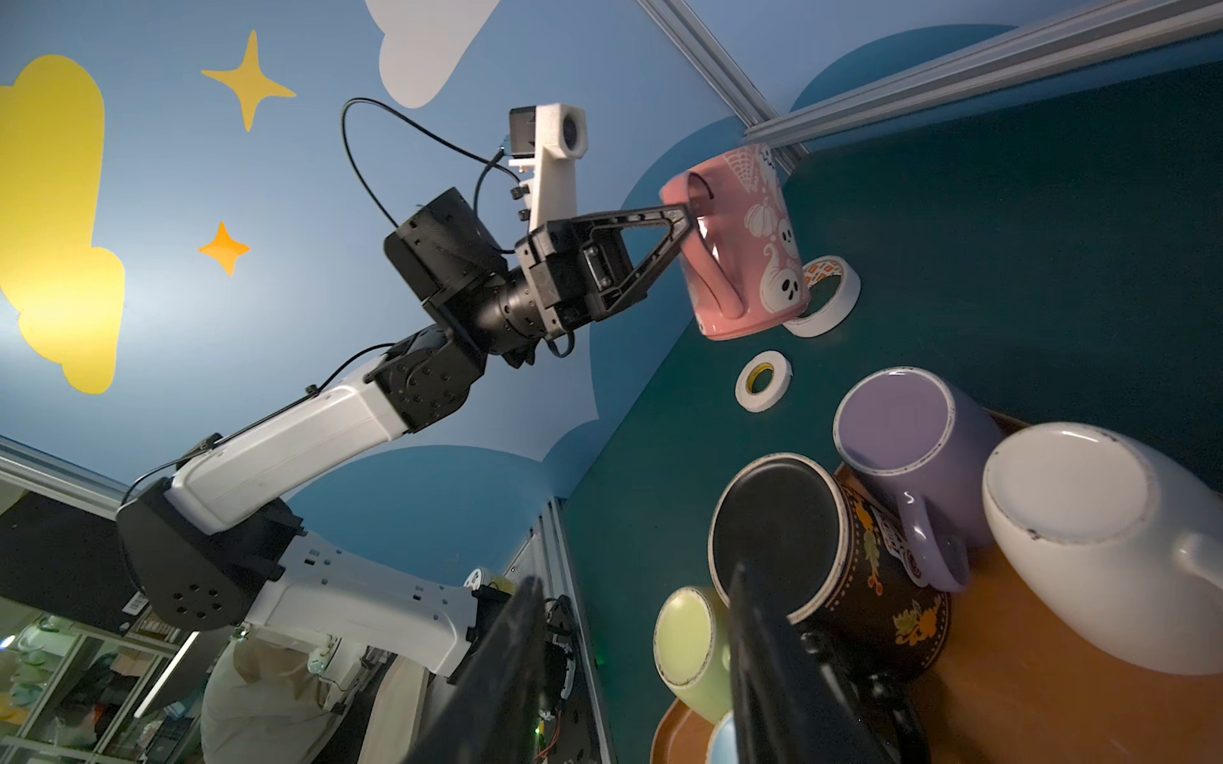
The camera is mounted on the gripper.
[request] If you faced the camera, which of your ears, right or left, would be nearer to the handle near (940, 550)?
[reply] left
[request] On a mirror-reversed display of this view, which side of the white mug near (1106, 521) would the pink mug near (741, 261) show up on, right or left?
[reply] right
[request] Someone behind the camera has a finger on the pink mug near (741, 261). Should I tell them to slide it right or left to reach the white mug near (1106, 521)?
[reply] right
